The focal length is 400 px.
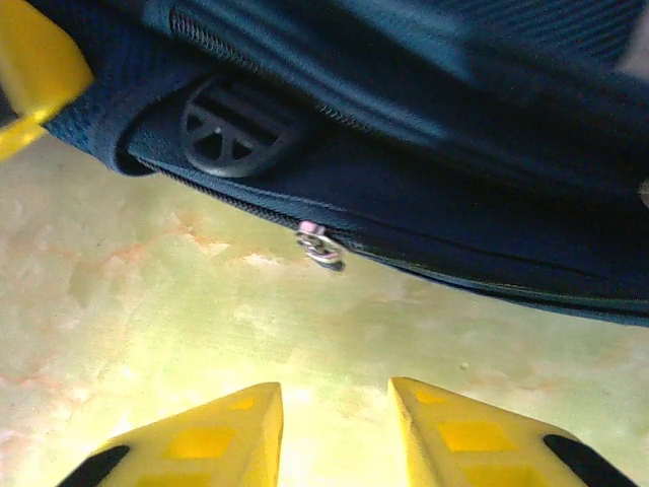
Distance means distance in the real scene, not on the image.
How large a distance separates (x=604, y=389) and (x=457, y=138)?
0.104 meters

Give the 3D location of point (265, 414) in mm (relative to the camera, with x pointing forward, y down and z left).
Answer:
(74, 32, 12)

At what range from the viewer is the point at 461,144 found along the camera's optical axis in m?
0.094

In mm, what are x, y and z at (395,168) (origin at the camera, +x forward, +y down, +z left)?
(101, -19, -18)

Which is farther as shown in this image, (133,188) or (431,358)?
(133,188)

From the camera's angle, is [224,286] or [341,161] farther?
[224,286]

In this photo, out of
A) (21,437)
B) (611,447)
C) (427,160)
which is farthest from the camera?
(21,437)

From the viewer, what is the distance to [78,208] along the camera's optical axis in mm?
180

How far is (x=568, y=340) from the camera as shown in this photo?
13.6 cm

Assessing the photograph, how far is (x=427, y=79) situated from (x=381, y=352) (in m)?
0.096

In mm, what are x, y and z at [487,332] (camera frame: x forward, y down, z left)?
(141, 32, -57)

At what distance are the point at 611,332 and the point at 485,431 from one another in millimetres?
93

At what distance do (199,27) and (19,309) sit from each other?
0.520 ft

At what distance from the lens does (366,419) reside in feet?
0.475

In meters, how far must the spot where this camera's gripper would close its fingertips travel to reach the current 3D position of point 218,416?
0.030

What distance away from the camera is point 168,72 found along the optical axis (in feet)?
0.347

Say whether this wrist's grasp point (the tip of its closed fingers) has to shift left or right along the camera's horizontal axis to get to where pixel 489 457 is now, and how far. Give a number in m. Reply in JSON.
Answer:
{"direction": "right", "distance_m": 0.023}

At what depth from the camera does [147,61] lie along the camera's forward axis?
0.353 ft

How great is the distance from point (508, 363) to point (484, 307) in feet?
0.068

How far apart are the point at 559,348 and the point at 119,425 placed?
0.175 m

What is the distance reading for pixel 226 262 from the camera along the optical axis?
0.162 m

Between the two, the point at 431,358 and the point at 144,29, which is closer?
the point at 144,29

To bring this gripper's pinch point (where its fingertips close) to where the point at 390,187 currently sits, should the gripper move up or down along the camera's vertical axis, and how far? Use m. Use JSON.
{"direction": "up", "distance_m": 0.051}

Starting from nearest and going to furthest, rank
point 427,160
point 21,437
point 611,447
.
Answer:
point 427,160 → point 611,447 → point 21,437

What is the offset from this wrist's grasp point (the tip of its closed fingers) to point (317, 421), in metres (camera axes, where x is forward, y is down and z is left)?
(0.055, 0.030, 0.005)

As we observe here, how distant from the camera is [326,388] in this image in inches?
5.86

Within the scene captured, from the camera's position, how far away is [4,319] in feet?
0.590
